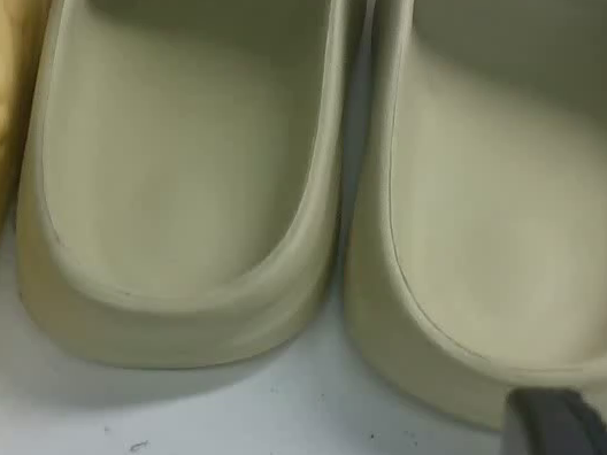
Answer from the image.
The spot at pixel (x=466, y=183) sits 293 mm from the camera.
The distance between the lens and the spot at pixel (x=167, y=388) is 268 mm.
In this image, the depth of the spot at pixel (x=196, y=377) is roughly 271 mm.
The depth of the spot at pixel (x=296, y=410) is 263 mm.
